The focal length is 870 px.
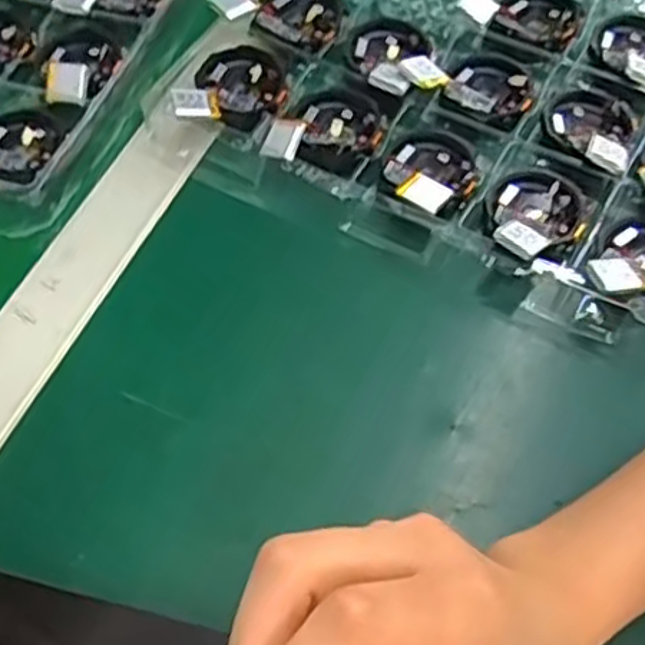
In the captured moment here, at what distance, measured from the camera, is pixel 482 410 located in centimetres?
38.7

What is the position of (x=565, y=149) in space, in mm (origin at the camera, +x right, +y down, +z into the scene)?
(126, -88, 466)

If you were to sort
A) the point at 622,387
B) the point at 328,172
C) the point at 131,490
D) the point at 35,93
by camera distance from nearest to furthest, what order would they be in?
1. the point at 131,490
2. the point at 622,387
3. the point at 328,172
4. the point at 35,93

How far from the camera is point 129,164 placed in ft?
1.520

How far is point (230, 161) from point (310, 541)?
0.277 metres

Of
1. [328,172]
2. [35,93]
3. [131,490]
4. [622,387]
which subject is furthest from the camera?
[35,93]

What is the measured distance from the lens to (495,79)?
506 millimetres

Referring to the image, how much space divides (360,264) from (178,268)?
91mm

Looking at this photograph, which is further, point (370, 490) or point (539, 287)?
point (539, 287)

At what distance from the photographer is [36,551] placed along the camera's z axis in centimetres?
33.4

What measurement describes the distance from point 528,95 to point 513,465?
21.8cm

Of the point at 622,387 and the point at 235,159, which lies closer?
the point at 622,387

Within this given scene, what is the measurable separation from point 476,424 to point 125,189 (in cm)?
21.6

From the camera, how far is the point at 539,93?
501mm

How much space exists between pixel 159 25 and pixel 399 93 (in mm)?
158

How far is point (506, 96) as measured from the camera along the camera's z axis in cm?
48.9

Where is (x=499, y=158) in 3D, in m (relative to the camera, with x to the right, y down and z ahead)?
(0.093, -0.084, 0.470)

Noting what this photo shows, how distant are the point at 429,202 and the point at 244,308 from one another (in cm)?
11.0

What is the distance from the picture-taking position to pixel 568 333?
1.328ft

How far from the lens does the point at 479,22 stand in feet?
1.688

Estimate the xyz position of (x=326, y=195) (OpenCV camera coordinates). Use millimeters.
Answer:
(2, -61, 439)

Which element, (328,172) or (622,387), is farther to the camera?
(328,172)

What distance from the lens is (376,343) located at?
40.6cm
